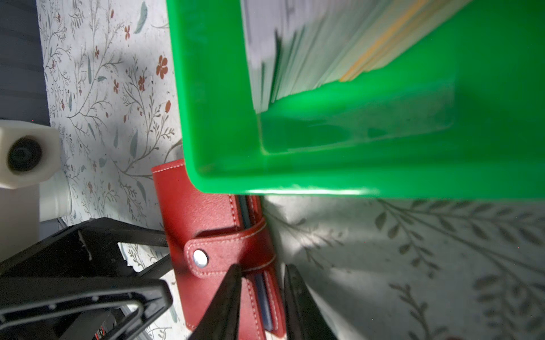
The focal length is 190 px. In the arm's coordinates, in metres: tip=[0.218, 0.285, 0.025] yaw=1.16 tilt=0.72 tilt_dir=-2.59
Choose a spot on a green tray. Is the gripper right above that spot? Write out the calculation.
Green tray: pixel (354, 174)
Where the gripper would land: (262, 273)
Error right in the image: about 0.045 m
Error up in the image: about 0.052 m
Image right, in the arm's axes = (cos(yaw), sin(yaw)) = (cos(1.16), sin(1.16)) = (0.399, 0.917)
Image up, in the arm's axes = (-sin(yaw), cos(yaw)) = (-0.917, 0.399)
Move = error right * image right + error up * image up = 0.045 * (0.399, 0.917) + 0.052 * (-0.917, 0.399) = (-0.030, 0.062) m
Goal = tip + move = (0.218, 0.285) + (-0.030, 0.062) = (0.188, 0.347) m
Length of the move = sqrt((-0.030)^2 + 0.062^2) = 0.069 m
Lined up (within 0.02 m)? 0.069 >= 0.02, so no
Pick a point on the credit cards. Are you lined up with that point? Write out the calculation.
Credit cards: pixel (310, 53)
Where the gripper would land: (262, 273)
Error right in the image: about 0.033 m
Error up in the image: about 0.081 m
Image right, in the arm's axes = (cos(yaw), sin(yaw)) = (cos(1.16), sin(1.16)) = (0.399, 0.917)
Image up, in the arm's axes = (-sin(yaw), cos(yaw)) = (-0.917, 0.399)
Move = error right * image right + error up * image up = 0.033 * (0.399, 0.917) + 0.081 * (-0.917, 0.399) = (-0.061, 0.063) m
Goal = tip + move = (0.218, 0.285) + (-0.061, 0.063) = (0.157, 0.348) m
Length of the move = sqrt((-0.061)^2 + 0.063^2) = 0.088 m
Lined up (within 0.02 m)? 0.088 >= 0.02, so no
